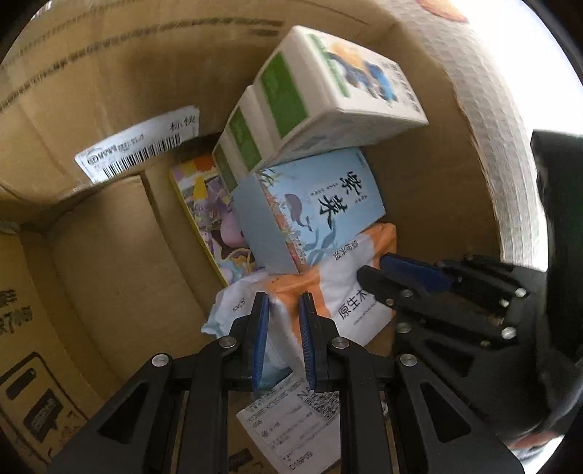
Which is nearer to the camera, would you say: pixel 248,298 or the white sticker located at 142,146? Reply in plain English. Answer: Pretty sure it's the white sticker located at 142,146.
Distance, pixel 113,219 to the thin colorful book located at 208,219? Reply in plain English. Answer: About 91 mm, straight-line.
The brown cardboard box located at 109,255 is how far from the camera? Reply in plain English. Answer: The camera is 147 mm from the brown cardboard box located at 109,255.
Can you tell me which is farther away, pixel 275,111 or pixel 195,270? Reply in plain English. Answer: That would be pixel 195,270.
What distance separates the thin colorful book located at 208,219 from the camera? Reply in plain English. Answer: 180 mm or so.
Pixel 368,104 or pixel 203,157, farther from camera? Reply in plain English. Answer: My answer is pixel 203,157.
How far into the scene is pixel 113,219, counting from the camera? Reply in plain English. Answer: Estimated at 149 mm.
